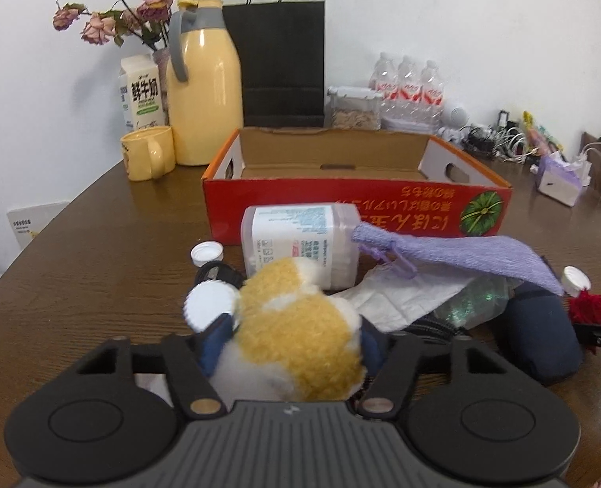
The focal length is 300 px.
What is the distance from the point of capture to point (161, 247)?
28.8 cm

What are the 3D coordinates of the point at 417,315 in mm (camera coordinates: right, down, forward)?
(70, 42, 163)

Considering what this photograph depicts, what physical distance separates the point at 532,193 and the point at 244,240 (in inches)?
23.51

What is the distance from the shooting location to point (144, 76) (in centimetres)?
47.0

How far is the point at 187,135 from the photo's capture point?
469mm

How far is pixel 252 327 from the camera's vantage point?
0.123 m

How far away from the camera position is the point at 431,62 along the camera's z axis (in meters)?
0.603

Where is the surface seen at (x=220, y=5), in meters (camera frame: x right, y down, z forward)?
(-0.140, -0.431, 0.387)

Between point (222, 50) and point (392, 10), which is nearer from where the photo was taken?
point (222, 50)

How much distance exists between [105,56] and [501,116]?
1151 mm

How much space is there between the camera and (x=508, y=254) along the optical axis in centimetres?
15.9

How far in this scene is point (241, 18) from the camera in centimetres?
48.0

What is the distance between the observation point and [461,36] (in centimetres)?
57.5

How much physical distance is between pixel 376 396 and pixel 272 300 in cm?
7.9

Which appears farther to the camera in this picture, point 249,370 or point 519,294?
point 519,294

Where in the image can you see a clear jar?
(298,241)

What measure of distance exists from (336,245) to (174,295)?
0.140 metres

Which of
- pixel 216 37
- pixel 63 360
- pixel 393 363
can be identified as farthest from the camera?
pixel 216 37

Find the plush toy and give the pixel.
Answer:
[295,335]
